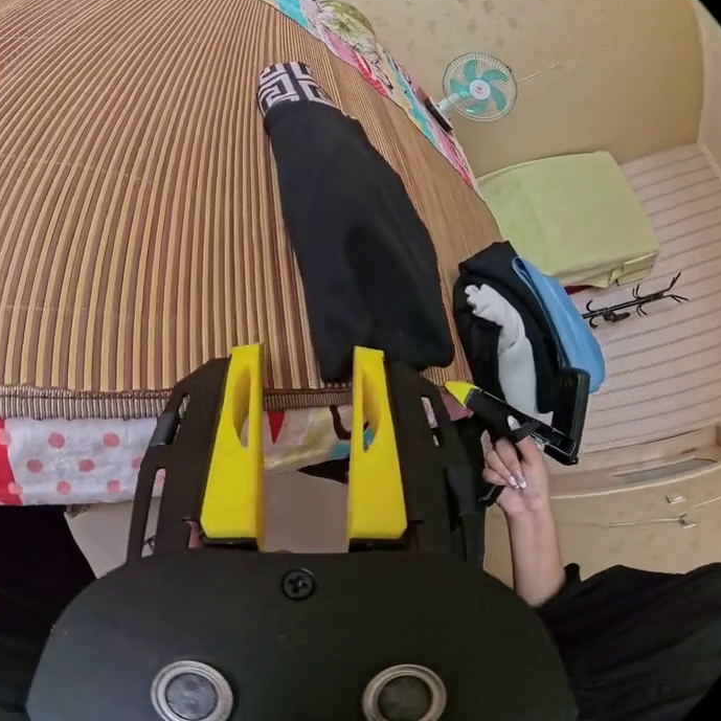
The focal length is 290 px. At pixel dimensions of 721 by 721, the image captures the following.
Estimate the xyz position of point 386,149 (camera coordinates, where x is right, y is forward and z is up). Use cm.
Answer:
(6.6, 49.9, 41.2)

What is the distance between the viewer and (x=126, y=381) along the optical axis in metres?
0.115

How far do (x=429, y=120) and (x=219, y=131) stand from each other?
1.231 m

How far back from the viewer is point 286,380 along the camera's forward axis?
7.69 inches

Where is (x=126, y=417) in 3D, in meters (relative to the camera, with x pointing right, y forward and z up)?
(-0.114, 0.115, -0.029)

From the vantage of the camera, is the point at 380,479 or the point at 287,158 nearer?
the point at 380,479

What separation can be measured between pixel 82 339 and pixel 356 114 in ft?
1.929

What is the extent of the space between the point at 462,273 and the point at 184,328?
0.522 metres

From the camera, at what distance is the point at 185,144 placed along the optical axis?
163mm

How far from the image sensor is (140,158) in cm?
13.4

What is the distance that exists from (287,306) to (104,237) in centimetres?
13.1

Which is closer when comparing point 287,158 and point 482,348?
point 287,158

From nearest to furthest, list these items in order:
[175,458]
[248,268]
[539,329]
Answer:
[175,458] < [248,268] < [539,329]

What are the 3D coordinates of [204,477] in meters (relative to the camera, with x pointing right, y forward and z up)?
(-0.039, 0.066, -0.031)

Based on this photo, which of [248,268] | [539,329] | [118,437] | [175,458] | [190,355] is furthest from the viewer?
[539,329]

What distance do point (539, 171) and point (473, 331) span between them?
2.197m

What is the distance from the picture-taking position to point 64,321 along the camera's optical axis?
0.307 ft

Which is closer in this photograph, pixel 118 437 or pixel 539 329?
pixel 118 437

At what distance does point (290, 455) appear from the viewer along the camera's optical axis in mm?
219

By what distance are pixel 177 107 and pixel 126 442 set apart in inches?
10.37

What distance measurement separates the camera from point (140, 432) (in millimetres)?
122

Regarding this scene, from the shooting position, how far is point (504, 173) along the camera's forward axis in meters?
1.900

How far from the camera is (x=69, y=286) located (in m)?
0.097
